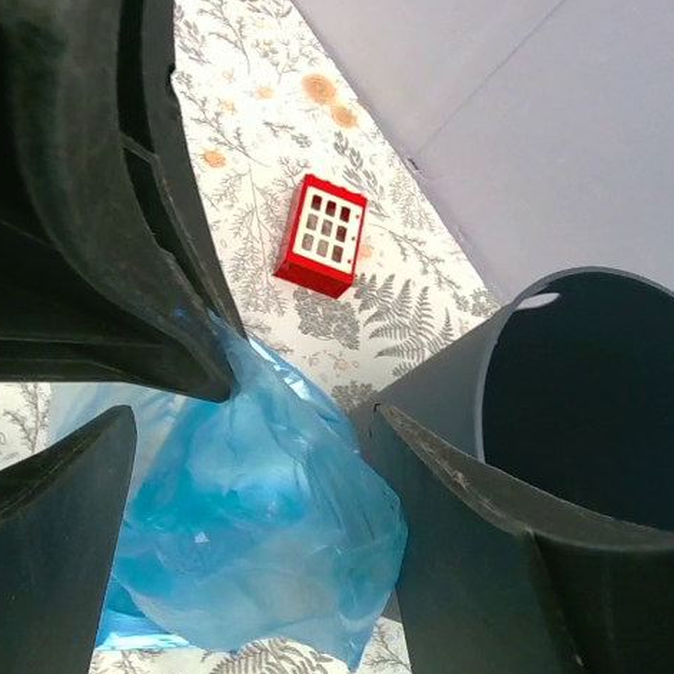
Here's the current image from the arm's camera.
Operator: gap between jaw tips and the small blue trash bag at [261, 531]? Use cm. Just the number.
Robot: 3
